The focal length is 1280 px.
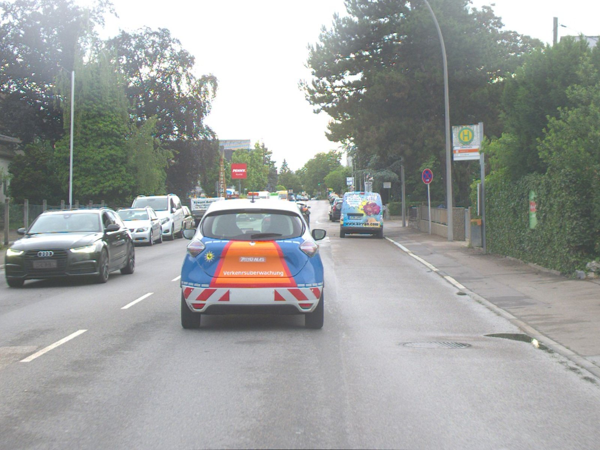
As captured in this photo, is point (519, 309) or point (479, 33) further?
point (479, 33)

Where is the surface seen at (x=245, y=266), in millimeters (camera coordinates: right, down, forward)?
(-613, 460, 14444)

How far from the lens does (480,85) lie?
52.7 metres

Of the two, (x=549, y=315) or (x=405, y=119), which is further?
(x=405, y=119)

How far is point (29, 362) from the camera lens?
1201cm

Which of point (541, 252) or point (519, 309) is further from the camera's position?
point (541, 252)

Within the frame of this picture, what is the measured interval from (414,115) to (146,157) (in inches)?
610

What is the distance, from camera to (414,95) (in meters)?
55.1

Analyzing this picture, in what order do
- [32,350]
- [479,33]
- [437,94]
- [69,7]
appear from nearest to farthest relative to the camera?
[32,350] < [437,94] < [479,33] < [69,7]

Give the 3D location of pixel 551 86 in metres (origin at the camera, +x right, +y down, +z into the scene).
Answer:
(5.13, -2.81, 26.19)

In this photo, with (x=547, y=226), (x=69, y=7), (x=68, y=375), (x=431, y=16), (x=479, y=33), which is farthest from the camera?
(x=69, y=7)

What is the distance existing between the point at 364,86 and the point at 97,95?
576 inches

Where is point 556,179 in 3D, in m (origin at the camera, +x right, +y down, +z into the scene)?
(5.01, -0.89, 25.12)

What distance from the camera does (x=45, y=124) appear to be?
7952 cm

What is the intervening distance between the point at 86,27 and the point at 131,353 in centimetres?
6890

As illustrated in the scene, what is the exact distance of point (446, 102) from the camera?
5416cm

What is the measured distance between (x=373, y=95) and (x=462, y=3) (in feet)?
17.9

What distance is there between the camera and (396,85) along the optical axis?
5306cm

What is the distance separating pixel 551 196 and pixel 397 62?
96.9 ft

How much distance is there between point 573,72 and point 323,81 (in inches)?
1271

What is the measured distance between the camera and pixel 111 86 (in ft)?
206

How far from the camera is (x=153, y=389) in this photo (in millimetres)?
10476

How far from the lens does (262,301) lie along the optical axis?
14346 mm
